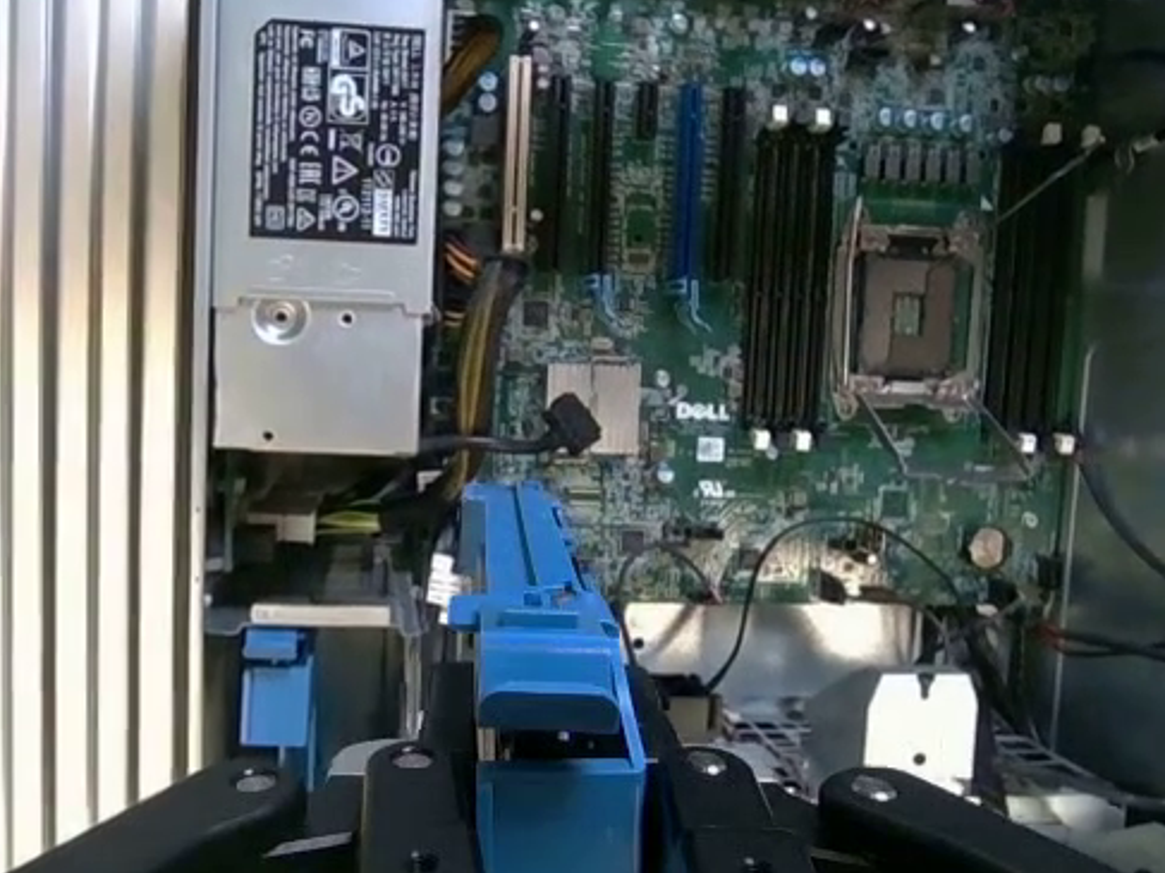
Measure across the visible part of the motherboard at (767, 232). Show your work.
Physical size ≈ 28.3 cm
Opposite edges: (764, 0), (774, 589)
Apparent size = sqrt((774 - 764)^2 + (589 - 0)^2) = 589 px
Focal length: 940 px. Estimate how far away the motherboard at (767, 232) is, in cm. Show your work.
Depth = focal length * physical size / apparent size = 940 * 28.3 / 589 = 45.2 cm
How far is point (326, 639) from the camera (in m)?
0.32
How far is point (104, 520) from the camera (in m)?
0.45
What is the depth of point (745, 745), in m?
0.43
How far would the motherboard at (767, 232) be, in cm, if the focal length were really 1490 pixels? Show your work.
Depth = focal length * physical size / apparent size = 1490 * 28.3 / 589 = 71.6 cm
